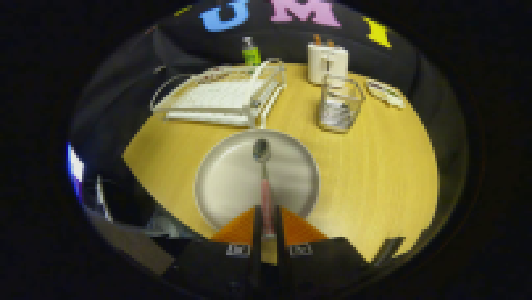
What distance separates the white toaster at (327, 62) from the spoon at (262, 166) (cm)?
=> 35.2 cm
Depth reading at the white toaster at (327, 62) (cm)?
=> 25.6 cm
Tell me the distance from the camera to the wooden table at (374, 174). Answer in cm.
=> 17.8 cm
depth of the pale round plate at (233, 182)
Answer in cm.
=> 20.6 cm
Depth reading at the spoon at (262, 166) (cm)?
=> 20.8 cm
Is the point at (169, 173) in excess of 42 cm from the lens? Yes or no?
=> no
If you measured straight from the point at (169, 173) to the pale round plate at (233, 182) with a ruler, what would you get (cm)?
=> 17.3 cm
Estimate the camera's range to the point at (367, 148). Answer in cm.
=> 20.8 cm
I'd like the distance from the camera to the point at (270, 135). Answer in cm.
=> 22.6 cm
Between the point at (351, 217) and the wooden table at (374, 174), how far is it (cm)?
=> 9.0 cm
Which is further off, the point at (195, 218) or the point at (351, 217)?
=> the point at (195, 218)
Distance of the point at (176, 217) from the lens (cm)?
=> 18.7 cm
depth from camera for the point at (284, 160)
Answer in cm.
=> 21.1 cm
